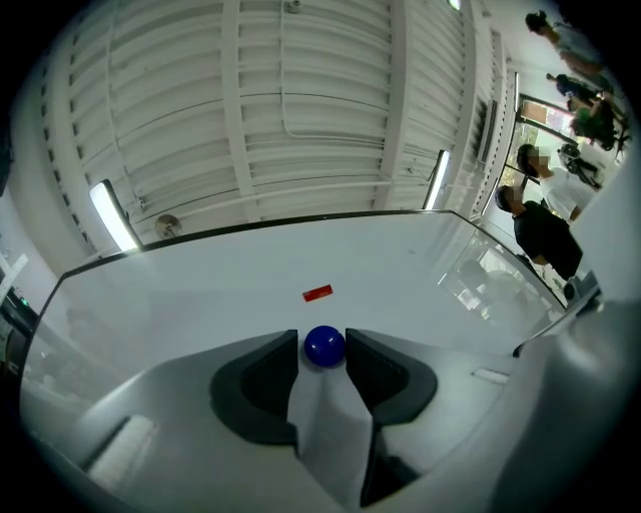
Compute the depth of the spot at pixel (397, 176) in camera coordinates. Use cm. 152.6
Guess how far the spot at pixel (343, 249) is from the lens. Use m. 0.187
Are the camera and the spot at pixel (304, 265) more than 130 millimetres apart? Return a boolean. True
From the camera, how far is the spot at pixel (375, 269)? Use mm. 165
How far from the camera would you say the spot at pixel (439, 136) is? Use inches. 59.9
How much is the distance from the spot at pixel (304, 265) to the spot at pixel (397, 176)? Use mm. 1889
